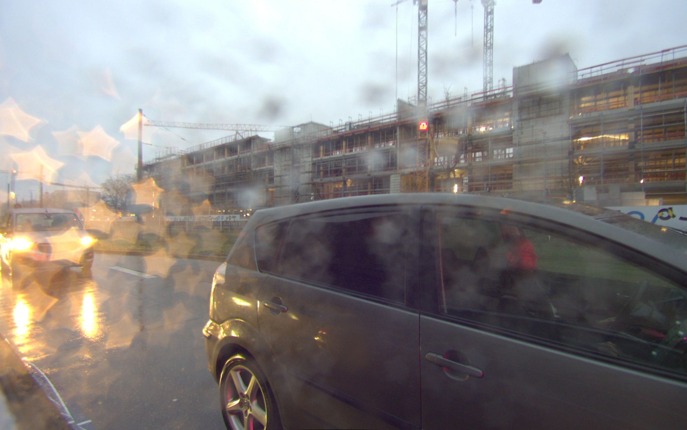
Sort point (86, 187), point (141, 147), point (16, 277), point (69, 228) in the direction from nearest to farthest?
point (16, 277) → point (69, 228) → point (141, 147) → point (86, 187)

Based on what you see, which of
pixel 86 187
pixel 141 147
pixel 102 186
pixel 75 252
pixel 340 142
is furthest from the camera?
pixel 340 142

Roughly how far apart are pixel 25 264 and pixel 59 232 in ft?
3.55

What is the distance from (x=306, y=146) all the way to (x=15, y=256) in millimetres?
58656

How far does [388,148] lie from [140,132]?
117 ft

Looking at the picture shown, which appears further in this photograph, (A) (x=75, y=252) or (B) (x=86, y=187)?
(B) (x=86, y=187)

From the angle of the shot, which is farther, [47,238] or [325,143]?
[325,143]

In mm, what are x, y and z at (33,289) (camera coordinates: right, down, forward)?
(-7745, 1875, 9086)

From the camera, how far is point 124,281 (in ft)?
27.7

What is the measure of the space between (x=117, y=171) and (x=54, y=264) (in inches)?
949

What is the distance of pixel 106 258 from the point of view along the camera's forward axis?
13.3 metres

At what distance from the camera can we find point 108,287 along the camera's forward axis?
25.6ft

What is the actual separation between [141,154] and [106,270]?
2000 centimetres

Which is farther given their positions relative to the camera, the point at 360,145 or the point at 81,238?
the point at 360,145

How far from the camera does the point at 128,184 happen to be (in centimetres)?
3055

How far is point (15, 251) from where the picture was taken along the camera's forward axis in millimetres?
9066

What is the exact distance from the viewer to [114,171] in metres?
30.3

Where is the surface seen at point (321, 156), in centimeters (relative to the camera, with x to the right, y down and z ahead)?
(-301, -1008, 6407)

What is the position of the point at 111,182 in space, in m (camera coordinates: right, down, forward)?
(-19.10, -2.58, 30.05)

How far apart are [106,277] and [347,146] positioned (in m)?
53.1

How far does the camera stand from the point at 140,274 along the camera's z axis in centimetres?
955

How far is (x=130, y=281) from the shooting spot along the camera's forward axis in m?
8.55

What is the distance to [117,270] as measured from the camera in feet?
34.0
